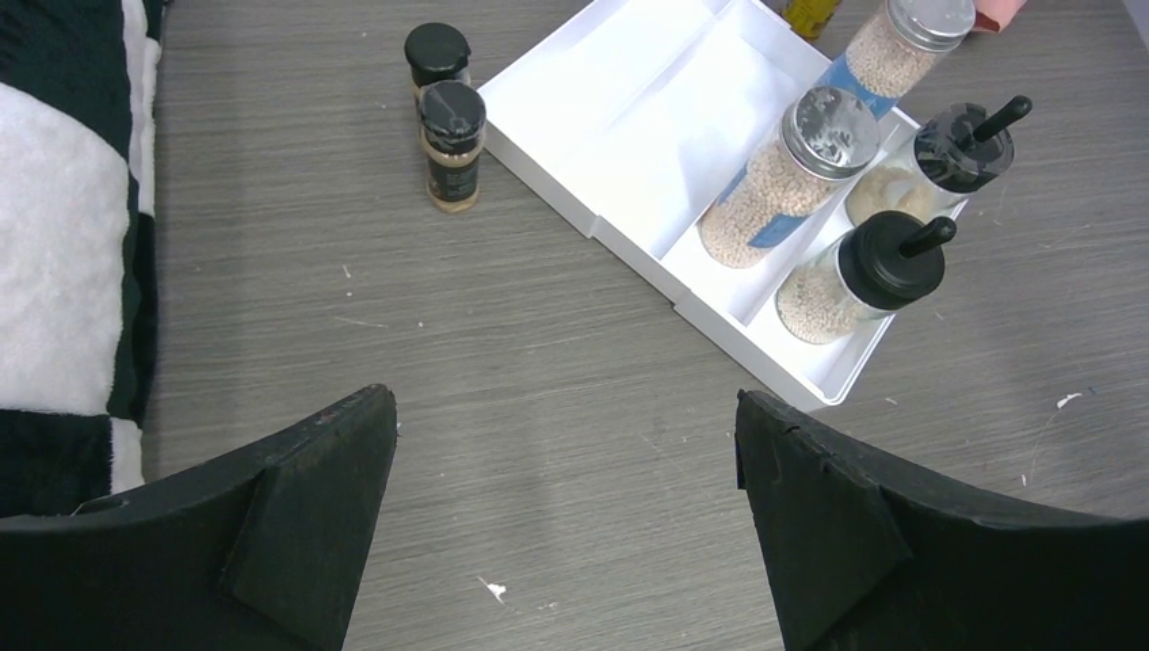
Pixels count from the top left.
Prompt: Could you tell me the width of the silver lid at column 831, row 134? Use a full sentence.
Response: The real-world width of the silver lid at column 831, row 134 is close to 5.5 cm.

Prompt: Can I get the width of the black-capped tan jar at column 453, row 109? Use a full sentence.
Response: The estimated width of the black-capped tan jar at column 453, row 109 is 3.9 cm.

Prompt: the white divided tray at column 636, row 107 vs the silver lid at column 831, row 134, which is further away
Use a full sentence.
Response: Comparing how far the white divided tray at column 636, row 107 and the silver lid at column 831, row 134 are from the camera, the farther is the white divided tray.

